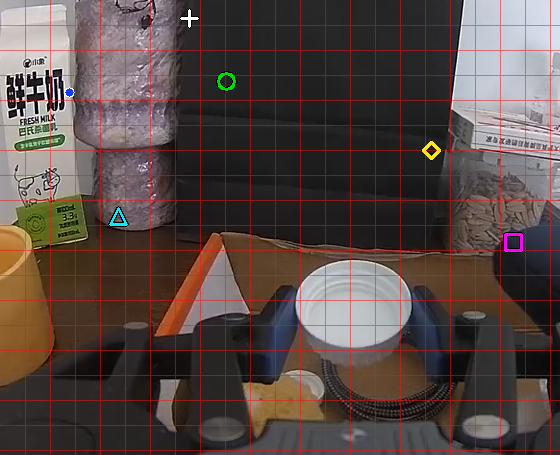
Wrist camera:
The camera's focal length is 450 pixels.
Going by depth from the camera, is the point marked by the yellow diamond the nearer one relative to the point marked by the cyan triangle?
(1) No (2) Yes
2
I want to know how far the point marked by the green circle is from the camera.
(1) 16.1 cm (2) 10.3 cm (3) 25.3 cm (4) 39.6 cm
4
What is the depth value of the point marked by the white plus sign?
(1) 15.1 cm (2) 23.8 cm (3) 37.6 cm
3
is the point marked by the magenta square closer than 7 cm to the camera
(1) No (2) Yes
1
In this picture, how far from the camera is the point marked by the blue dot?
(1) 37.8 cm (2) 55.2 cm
1
